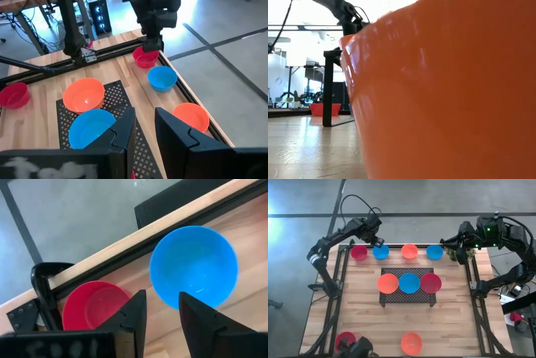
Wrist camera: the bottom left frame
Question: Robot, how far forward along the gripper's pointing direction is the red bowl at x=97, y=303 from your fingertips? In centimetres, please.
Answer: That'd be 14.9 cm.

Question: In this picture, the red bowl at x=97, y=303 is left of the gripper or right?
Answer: The answer is left.

